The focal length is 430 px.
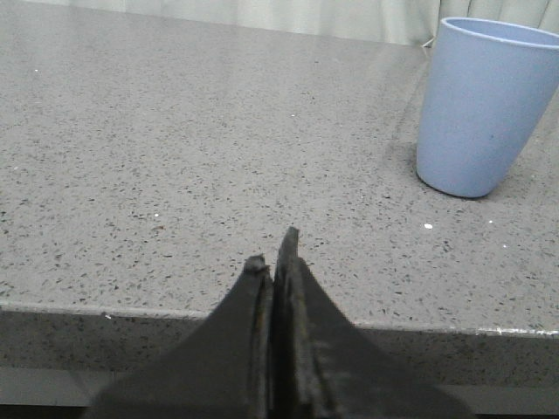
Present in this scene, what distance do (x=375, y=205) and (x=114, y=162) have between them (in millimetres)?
172

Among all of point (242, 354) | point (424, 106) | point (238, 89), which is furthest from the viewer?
point (238, 89)

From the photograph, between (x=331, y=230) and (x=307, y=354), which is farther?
(x=331, y=230)

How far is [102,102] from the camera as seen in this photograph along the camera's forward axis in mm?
370

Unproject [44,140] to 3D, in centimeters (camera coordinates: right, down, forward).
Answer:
(-16.4, -3.5, 30.0)

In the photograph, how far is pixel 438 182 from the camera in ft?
0.979

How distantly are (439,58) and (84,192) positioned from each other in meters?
0.229

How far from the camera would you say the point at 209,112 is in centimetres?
38.0

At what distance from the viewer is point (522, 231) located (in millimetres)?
268

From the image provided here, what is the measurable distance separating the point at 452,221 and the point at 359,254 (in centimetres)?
7.8

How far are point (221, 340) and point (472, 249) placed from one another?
209 mm

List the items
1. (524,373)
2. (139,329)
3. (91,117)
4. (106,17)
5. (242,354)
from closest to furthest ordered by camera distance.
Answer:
(242,354) → (139,329) → (524,373) → (91,117) → (106,17)

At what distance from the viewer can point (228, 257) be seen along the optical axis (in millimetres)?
214

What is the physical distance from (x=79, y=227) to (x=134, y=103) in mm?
185

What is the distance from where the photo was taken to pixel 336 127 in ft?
1.261

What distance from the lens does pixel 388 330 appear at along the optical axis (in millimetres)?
187

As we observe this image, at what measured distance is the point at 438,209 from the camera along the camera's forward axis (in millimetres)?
280

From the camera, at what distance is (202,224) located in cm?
23.6

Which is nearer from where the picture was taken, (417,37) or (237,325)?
(237,325)

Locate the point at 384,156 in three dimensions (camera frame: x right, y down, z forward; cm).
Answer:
(8.3, -2.7, 34.1)

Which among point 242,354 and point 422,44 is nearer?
point 242,354

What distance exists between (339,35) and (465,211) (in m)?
0.547

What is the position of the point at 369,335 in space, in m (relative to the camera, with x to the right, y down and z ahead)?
(0.039, 0.063, 0.186)
